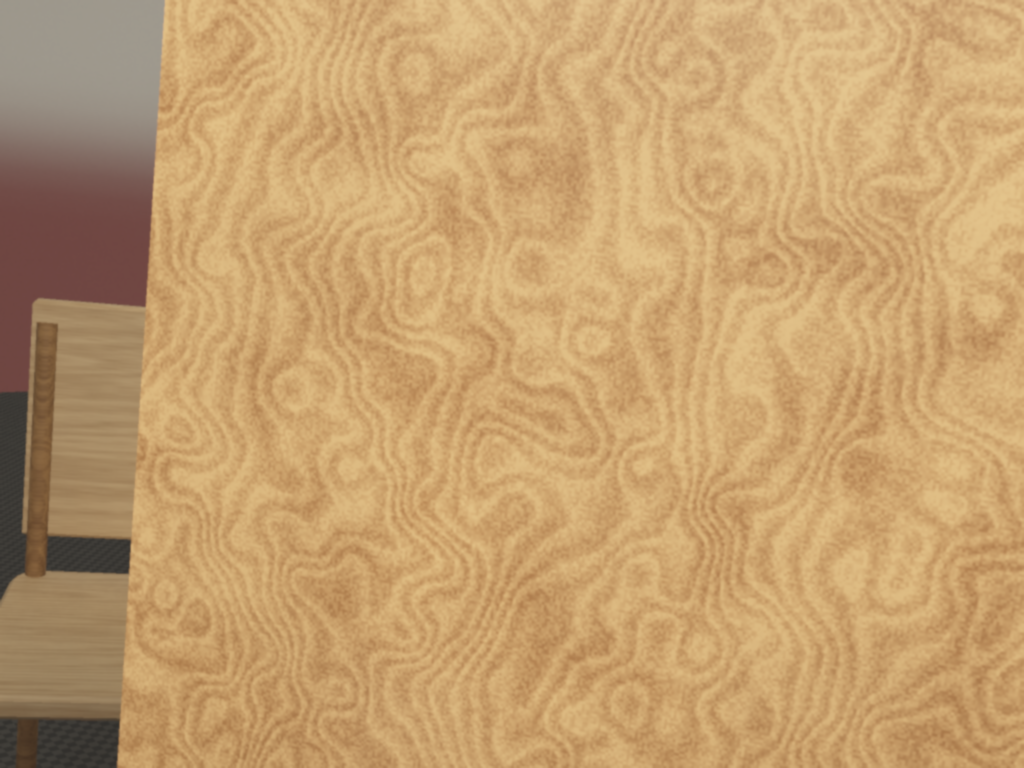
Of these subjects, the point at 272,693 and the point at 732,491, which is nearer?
the point at 732,491

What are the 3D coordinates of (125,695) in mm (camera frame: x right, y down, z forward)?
(-71, 57, 238)

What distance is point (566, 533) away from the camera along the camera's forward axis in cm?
21.2

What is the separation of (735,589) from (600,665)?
2.6 cm

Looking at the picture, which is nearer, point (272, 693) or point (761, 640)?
point (761, 640)

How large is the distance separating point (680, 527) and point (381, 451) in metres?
0.052

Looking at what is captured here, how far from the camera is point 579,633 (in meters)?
0.213

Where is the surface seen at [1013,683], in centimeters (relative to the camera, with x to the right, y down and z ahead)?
(7.6, 4.5, 19.6)

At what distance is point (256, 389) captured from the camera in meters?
0.222

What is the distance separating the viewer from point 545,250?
20.6 centimetres

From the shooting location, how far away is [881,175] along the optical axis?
191mm

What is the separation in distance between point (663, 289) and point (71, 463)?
172.9cm

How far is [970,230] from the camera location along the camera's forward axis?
0.619 feet

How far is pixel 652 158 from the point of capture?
199 mm

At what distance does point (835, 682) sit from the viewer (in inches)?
8.01

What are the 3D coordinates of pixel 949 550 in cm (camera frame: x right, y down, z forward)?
(6.6, 2.5, 19.6)

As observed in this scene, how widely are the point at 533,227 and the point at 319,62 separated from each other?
4.5cm

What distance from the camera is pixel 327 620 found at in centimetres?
22.5

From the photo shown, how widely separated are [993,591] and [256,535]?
0.122 metres
